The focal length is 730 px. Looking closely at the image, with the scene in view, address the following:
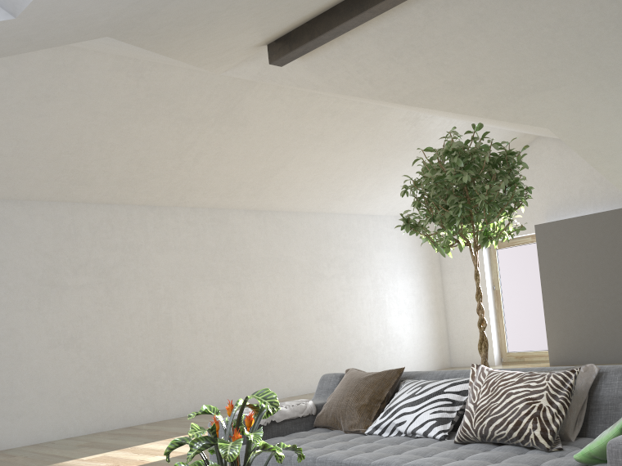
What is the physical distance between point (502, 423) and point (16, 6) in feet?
8.97

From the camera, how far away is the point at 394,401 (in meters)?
3.54

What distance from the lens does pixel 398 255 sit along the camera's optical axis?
41.2ft

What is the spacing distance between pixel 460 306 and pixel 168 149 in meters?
6.40

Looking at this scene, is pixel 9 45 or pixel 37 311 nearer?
pixel 9 45

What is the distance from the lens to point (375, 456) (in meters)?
2.99

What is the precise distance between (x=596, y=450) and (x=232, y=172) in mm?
7682

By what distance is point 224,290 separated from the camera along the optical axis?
10.2 meters

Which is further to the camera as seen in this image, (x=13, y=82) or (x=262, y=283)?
(x=262, y=283)

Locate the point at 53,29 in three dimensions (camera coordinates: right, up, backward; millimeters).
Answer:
(-1270, 1004, -3849)

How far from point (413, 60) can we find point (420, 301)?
6.54m

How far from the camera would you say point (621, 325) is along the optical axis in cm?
1016

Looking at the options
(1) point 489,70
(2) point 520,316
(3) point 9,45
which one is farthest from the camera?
(2) point 520,316

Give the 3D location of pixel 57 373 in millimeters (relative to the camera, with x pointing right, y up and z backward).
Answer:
(-2921, -1631, -8557)

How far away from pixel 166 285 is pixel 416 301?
481 centimetres

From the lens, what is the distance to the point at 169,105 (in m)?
8.00

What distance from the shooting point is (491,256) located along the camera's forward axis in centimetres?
1258

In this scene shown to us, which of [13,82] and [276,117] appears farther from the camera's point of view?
[276,117]

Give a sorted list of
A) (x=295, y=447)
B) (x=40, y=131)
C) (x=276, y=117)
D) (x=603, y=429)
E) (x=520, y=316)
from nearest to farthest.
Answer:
(x=295, y=447), (x=603, y=429), (x=40, y=131), (x=276, y=117), (x=520, y=316)

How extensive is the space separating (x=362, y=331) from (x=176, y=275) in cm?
340

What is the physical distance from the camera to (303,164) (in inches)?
395

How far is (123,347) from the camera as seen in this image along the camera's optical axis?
29.9ft

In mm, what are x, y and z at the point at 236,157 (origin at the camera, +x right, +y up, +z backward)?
(-915, 934, -9331)
